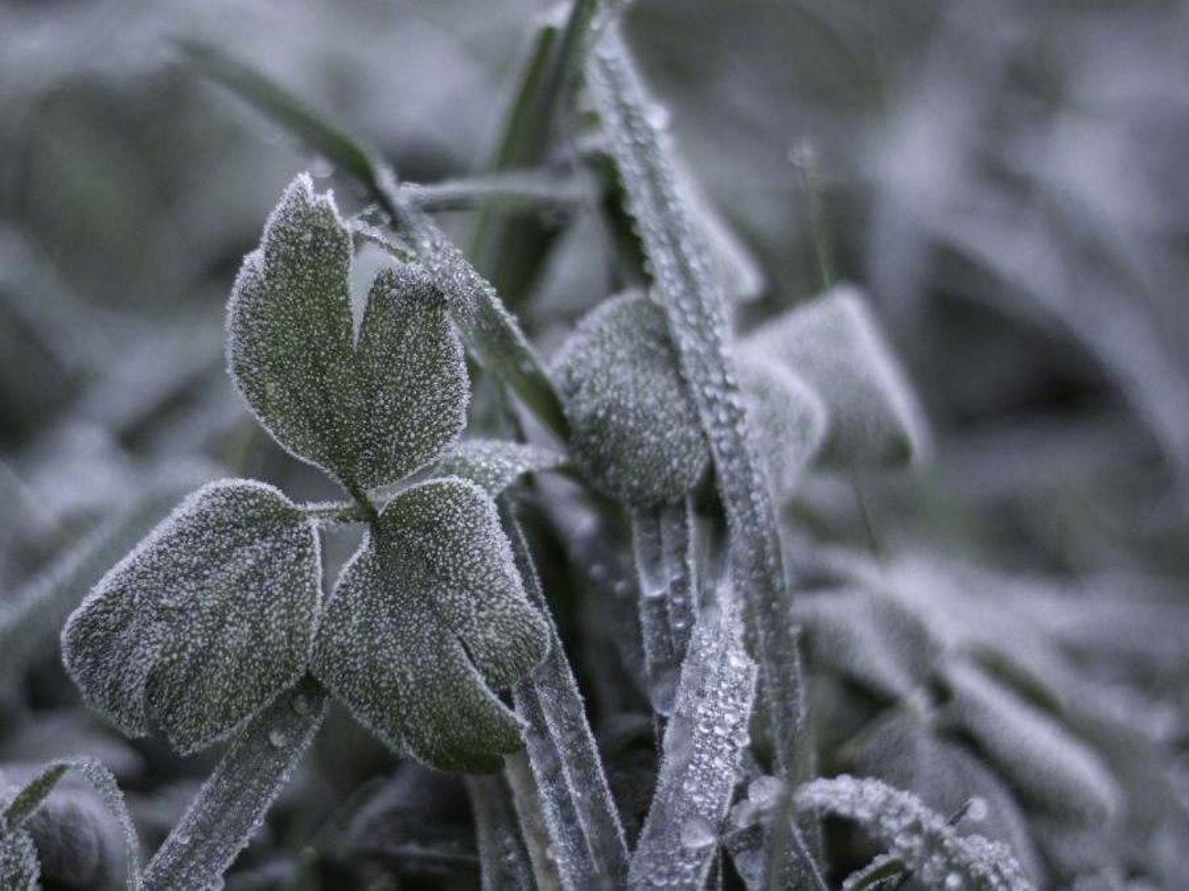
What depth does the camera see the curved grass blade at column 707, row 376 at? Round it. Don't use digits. Thirteen centimetres.
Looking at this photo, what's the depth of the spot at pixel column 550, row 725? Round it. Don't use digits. Twelve centimetres.
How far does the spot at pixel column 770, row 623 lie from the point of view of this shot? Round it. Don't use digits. Thirteen centimetres.
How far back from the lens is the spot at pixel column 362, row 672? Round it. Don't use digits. Twelve centimetres.
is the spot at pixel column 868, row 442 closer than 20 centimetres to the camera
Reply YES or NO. YES.
